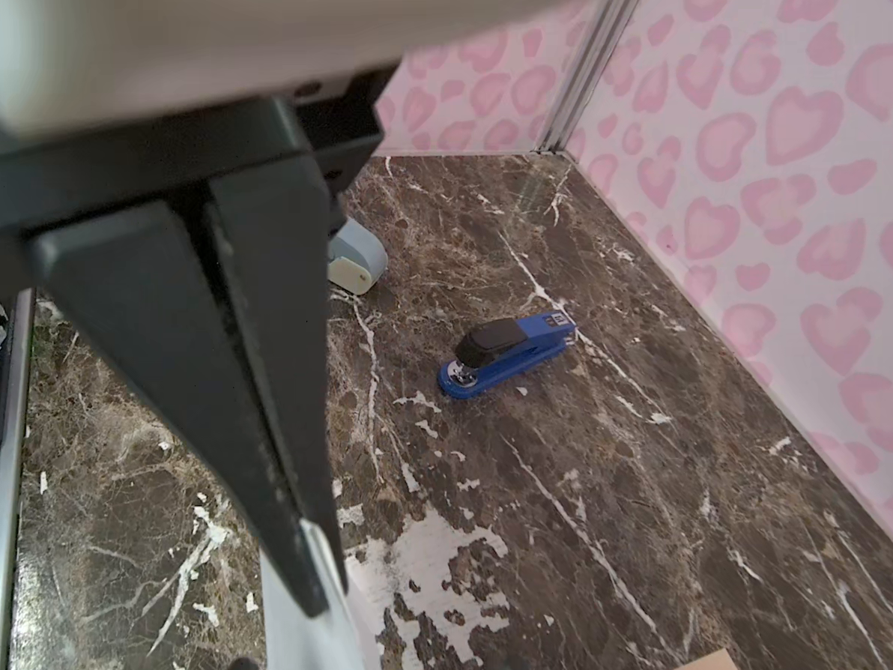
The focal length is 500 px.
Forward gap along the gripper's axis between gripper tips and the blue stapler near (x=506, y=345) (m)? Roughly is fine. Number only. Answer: 0.33
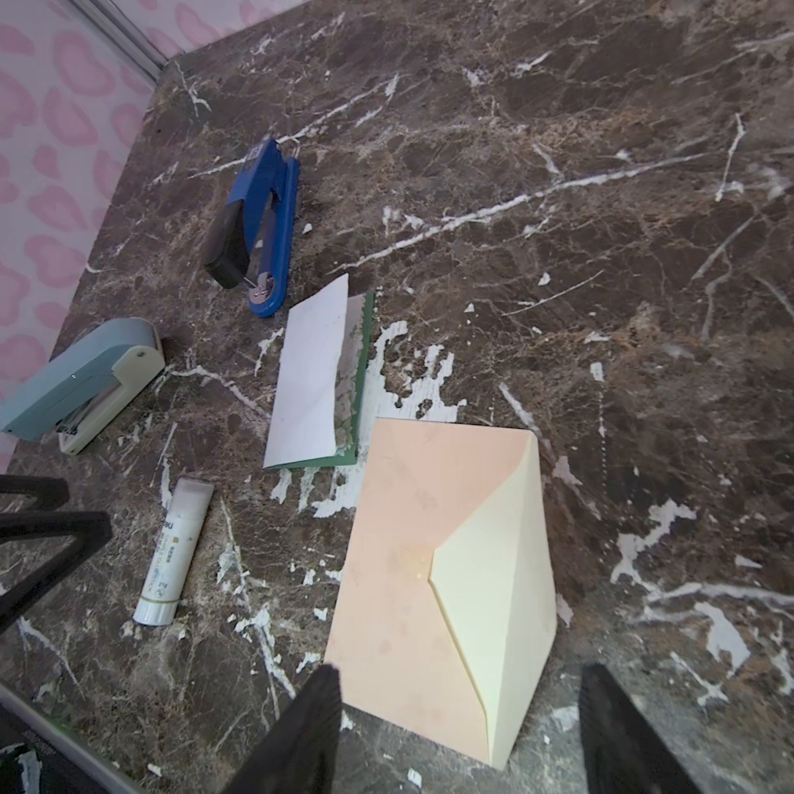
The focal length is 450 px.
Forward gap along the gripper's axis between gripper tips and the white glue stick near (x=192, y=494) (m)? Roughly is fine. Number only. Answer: 0.21
